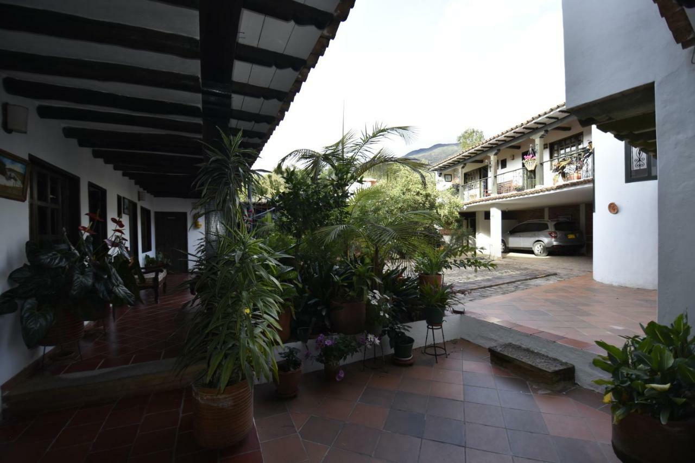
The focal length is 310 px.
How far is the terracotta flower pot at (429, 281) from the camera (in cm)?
417.2
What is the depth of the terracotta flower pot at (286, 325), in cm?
306.2
